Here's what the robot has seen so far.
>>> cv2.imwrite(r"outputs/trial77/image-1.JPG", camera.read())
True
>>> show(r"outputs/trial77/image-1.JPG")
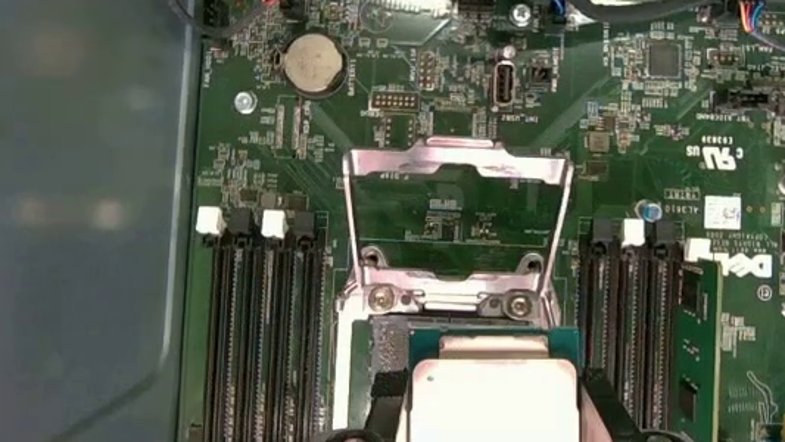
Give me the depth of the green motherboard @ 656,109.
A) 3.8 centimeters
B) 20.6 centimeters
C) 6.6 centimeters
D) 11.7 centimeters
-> B)
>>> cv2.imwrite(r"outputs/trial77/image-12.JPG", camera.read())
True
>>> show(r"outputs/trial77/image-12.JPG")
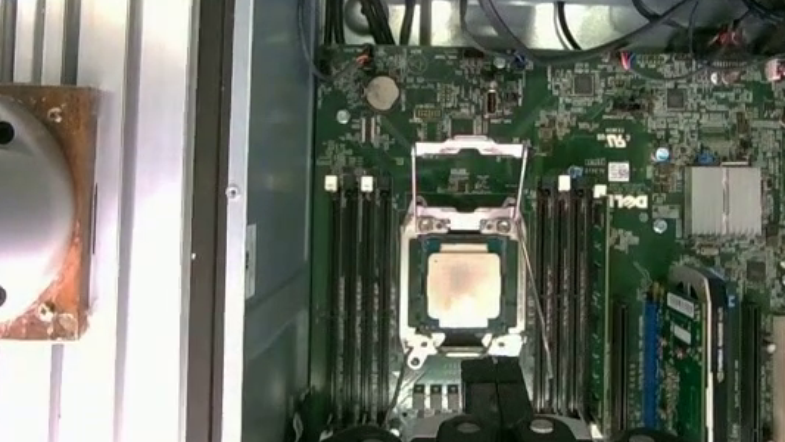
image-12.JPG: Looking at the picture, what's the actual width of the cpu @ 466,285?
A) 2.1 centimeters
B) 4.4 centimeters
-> B)
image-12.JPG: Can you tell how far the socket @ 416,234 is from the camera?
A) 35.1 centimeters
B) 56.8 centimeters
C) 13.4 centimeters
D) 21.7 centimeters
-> A)
